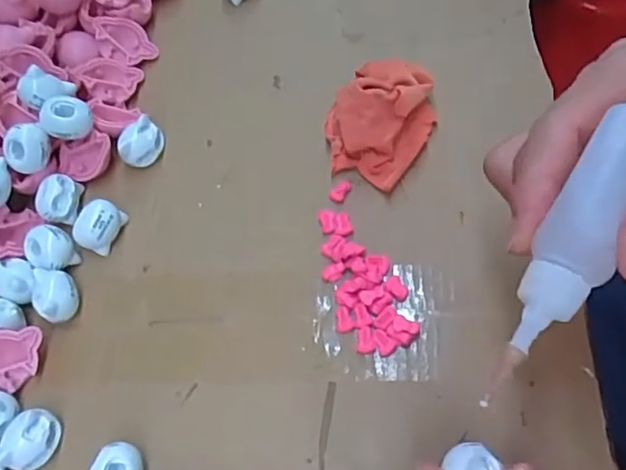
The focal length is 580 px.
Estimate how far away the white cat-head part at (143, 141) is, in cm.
31.8
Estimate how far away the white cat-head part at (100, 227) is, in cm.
30.2
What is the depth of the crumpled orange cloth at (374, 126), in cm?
29.9
